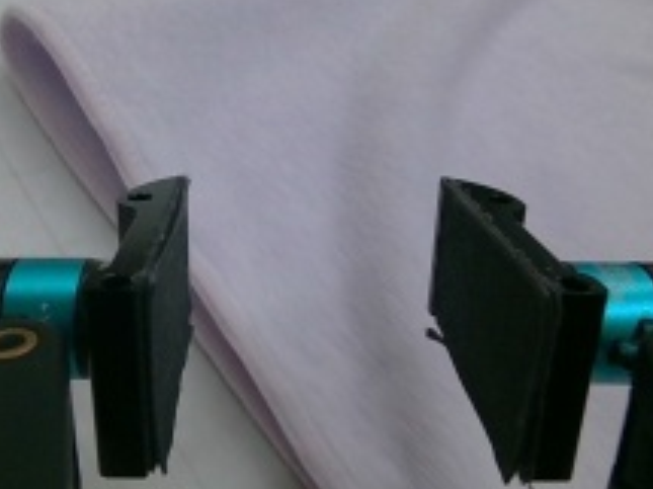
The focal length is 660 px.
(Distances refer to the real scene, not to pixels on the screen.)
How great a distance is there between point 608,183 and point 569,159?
0.053ft

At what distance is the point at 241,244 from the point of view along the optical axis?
0.530 feet

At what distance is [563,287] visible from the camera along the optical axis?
7.7 cm

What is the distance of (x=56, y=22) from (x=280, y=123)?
0.225ft

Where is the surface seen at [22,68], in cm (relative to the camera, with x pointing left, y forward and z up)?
(8.2, 16.6, 4.7)

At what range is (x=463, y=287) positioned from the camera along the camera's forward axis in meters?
0.10

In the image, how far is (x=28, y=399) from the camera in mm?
58

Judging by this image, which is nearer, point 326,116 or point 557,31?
point 326,116

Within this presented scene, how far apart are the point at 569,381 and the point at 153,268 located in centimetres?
4.8

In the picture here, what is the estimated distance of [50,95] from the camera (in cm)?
16.5

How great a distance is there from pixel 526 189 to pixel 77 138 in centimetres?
14.2

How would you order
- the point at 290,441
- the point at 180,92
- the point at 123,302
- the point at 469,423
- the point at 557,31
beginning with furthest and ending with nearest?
the point at 557,31, the point at 180,92, the point at 469,423, the point at 290,441, the point at 123,302

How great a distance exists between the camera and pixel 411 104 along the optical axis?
0.22 metres

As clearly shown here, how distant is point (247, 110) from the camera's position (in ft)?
0.62

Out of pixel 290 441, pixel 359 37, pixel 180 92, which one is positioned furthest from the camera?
pixel 359 37

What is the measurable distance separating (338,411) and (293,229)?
0.159ft

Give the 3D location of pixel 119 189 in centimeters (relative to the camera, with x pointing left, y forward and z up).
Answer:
(5.1, 15.7, 1.3)

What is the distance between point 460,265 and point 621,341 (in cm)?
2.3

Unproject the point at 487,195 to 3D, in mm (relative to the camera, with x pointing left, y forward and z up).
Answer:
(-23, 99, 7)

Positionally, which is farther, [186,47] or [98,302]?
[186,47]

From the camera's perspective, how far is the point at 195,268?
15.0cm

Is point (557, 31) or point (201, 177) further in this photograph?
point (557, 31)

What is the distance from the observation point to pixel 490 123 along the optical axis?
237 millimetres
